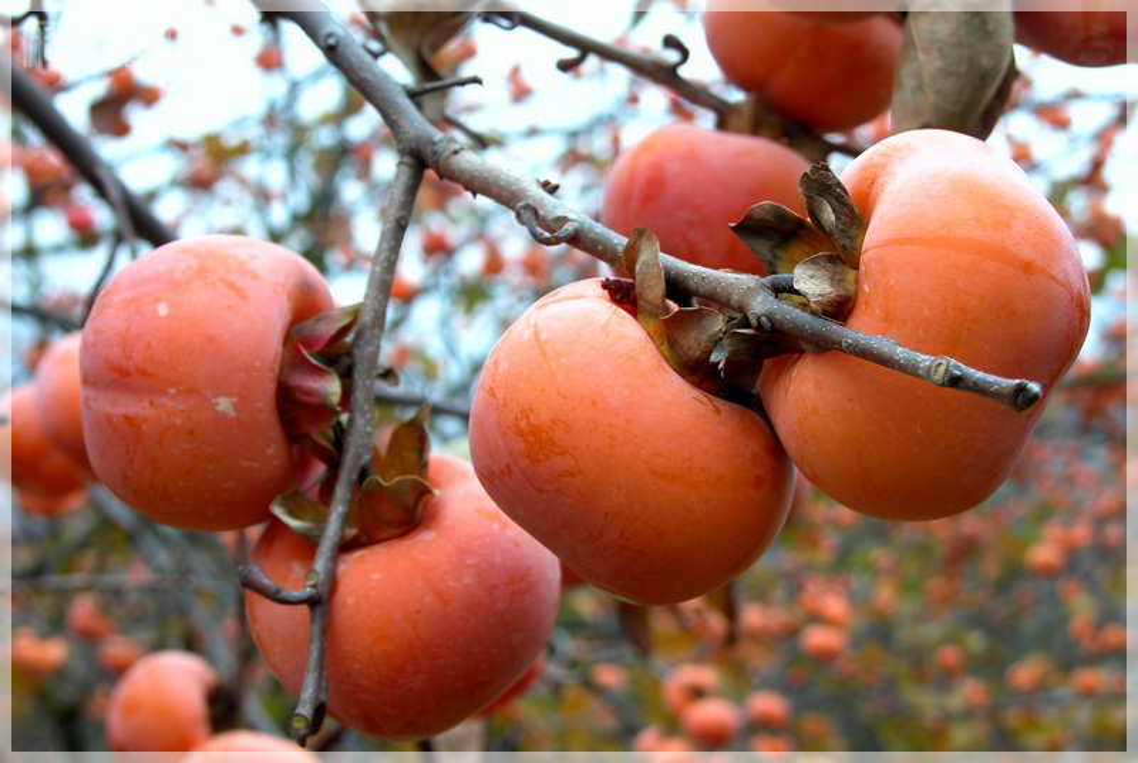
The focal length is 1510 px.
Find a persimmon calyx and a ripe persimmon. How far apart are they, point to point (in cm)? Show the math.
Persimmon calyx: pixel (373, 494), depth ≈ 32.5 cm
Ripe persimmon: pixel (933, 303), depth ≈ 25.6 cm
Gap across the image ≈ 11.1 cm
Depth gap = 32.5 - 25.6 = 6.9 cm
Straight-line distance = √(gap across the image² + depth gap²) = √(11.1² + 6.9²) = 13.1 cm
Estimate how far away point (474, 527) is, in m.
0.330
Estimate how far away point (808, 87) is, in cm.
38.6
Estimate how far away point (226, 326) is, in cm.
32.4
